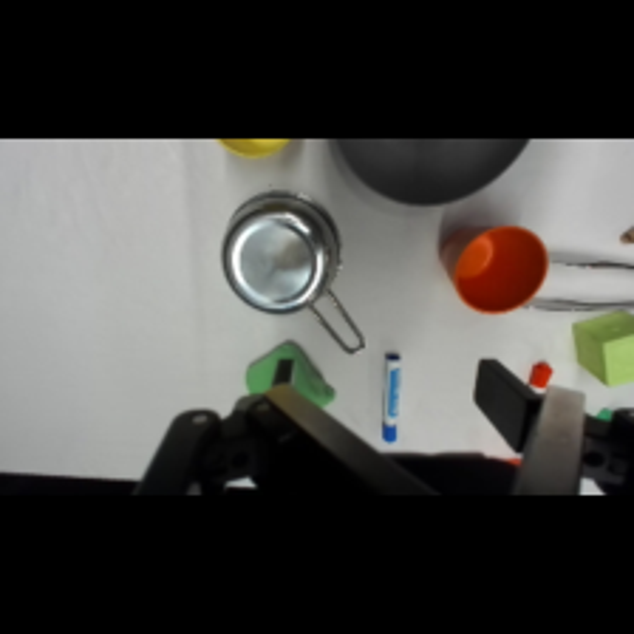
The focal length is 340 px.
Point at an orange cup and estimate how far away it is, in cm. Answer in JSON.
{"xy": [493, 273], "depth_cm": 35.6}
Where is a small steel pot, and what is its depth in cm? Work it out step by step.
Location: (281, 253)
Edges: (236, 291), (340, 266)
Size in pixels = sqrt((340 - 236)**2 + (291 - 266)**2) = 107 px
Real size ~ 10.8 cm
Distance from the camera = focal length * real size / size in pixels = 340 * 10.8 / 107 = 34.3 cm
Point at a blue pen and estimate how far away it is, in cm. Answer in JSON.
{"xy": [392, 363], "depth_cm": 40.7}
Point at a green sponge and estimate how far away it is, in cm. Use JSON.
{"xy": [307, 380], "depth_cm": 39.9}
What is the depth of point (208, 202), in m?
0.363
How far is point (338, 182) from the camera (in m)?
0.351
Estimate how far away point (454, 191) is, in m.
0.303
